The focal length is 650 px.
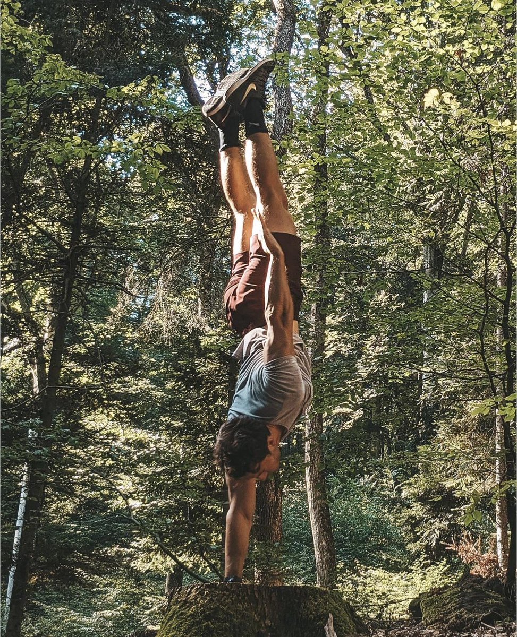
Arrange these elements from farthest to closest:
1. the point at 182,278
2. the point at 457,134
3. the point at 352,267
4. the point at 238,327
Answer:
1. the point at 182,278
2. the point at 352,267
3. the point at 457,134
4. the point at 238,327

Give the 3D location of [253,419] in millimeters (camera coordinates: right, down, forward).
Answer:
(-27, 521, 3350)

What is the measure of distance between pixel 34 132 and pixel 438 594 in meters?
6.90

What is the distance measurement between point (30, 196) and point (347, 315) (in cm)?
610

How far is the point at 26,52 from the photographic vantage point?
6.83 meters

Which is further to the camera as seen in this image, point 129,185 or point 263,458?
point 129,185

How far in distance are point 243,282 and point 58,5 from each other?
617cm

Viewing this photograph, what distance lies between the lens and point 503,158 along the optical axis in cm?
545

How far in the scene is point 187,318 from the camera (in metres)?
9.76

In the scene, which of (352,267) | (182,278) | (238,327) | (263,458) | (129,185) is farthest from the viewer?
(129,185)

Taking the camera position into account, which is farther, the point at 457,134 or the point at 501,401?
the point at 457,134

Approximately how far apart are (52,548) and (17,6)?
6767 millimetres

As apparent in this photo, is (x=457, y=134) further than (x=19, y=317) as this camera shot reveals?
No

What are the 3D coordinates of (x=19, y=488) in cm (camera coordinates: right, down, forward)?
(-262, 187, 715)

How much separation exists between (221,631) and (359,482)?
629 inches

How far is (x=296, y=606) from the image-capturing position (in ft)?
10.1

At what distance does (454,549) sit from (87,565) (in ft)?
21.2

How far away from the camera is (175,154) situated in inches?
356

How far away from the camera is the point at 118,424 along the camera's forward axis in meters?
10.2

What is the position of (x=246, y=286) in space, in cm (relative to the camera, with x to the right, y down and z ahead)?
(-7, -19, 375)

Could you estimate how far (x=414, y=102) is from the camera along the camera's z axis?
658 centimetres

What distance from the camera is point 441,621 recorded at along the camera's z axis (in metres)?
4.68

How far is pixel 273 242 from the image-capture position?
326 cm
